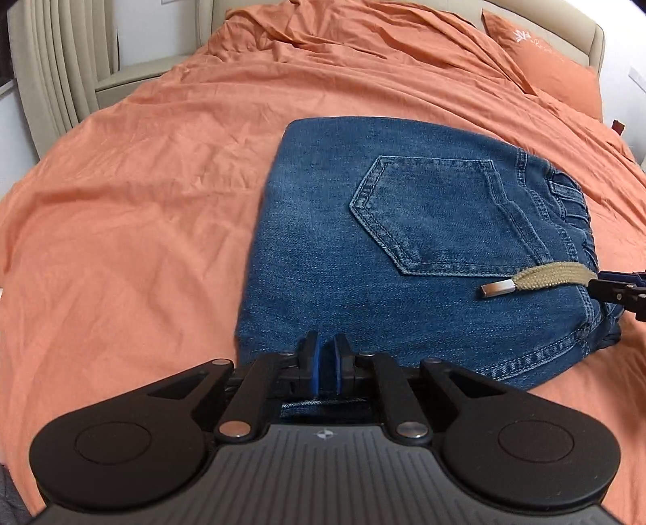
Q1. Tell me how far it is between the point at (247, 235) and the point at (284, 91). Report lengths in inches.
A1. It comes to 11.3 in.

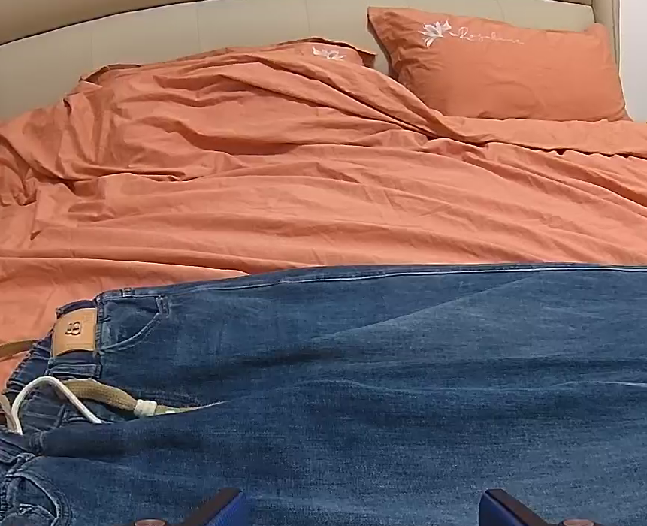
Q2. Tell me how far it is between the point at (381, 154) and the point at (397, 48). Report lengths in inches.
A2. It comes to 19.1 in.

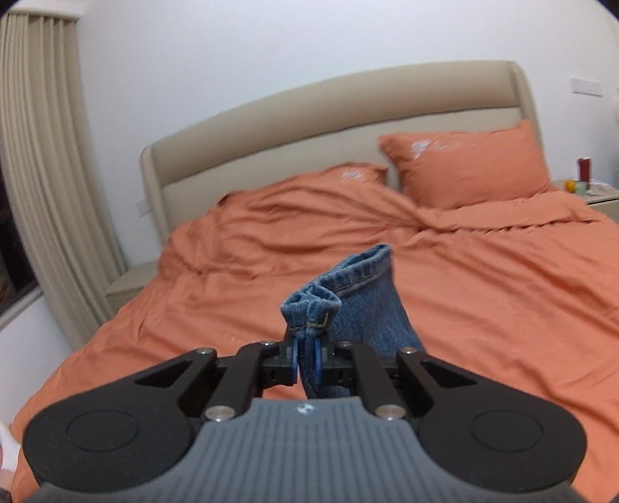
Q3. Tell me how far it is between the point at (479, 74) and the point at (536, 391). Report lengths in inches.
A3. It comes to 50.7 in.

